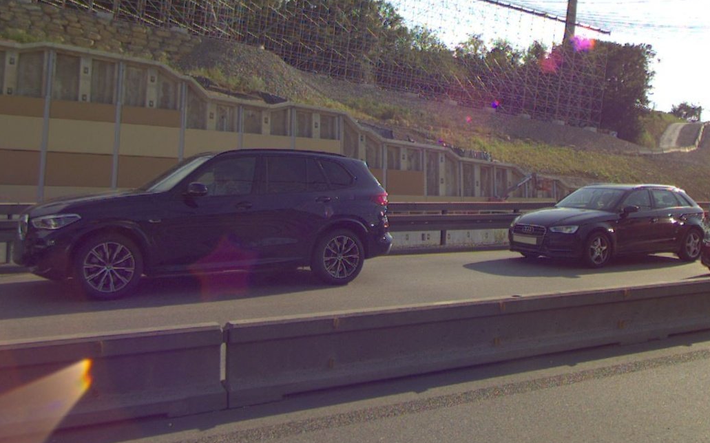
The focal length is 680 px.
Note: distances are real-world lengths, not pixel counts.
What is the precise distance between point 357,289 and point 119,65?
1951 inches

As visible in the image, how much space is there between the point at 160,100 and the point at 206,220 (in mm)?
49506

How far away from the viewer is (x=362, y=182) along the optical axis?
965cm

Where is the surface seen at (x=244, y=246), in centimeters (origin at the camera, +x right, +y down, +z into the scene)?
(-140, 30, 863)

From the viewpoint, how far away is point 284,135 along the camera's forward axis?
59.6 meters

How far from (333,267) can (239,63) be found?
64596mm

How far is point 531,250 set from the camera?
1288 centimetres

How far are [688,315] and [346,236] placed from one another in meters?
4.31

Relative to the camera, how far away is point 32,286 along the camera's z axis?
8.36 metres

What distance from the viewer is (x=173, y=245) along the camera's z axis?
8223 millimetres

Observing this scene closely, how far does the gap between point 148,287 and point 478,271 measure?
15.5 feet

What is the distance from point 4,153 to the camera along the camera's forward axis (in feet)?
158

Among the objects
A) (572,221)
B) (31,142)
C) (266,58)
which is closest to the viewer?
(572,221)

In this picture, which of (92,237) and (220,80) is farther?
(220,80)

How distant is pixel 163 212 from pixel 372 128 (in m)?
57.2

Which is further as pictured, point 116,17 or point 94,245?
point 116,17

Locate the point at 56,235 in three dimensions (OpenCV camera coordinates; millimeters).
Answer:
(-3274, 137, 7605)

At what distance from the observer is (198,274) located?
931 cm

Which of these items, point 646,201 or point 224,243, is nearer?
point 224,243

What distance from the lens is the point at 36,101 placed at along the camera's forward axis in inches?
1945

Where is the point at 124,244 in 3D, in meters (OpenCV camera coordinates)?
(-2.64, 0.25, 7.89)

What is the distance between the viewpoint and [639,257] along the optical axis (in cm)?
1227

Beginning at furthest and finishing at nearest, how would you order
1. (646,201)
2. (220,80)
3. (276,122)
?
(220,80), (276,122), (646,201)
